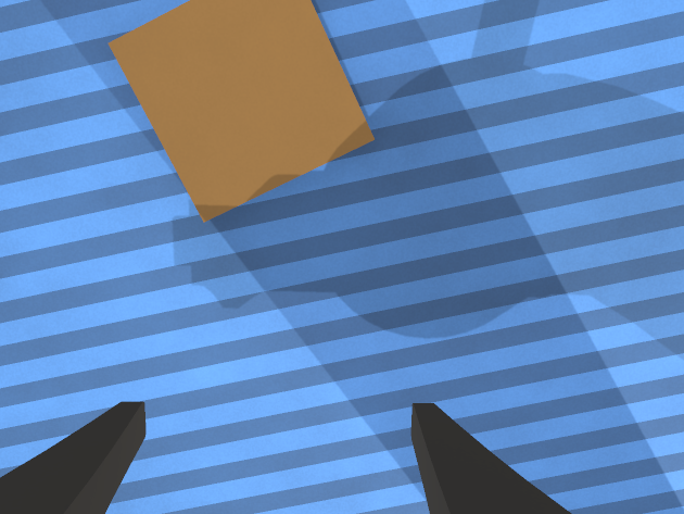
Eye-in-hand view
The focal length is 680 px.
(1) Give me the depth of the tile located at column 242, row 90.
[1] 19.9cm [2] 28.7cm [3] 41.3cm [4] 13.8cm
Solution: [1] 19.9cm
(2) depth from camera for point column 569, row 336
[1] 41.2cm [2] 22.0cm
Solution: [2] 22.0cm
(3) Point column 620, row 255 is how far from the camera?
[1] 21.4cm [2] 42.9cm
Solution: [1] 21.4cm
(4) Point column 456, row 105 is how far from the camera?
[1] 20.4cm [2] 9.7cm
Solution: [1] 20.4cm
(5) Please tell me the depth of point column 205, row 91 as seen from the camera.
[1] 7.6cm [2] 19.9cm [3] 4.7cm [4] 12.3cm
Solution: [2] 19.9cm
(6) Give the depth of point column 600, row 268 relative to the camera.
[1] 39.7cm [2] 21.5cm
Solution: [2] 21.5cm
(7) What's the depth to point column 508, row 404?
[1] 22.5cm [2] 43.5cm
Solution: [1] 22.5cm
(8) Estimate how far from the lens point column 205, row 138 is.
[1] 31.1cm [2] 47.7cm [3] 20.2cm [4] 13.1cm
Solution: [3] 20.2cm
